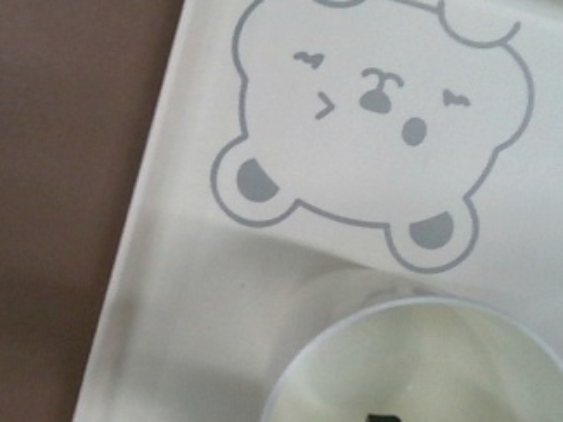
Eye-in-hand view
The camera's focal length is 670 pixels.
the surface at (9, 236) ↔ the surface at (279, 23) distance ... 11.9cm
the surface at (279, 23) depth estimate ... 22.5cm
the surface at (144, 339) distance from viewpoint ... 23.2cm
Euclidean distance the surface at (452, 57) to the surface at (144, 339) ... 14.3cm
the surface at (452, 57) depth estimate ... 23.3cm
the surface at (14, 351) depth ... 23.3cm
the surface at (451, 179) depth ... 23.7cm
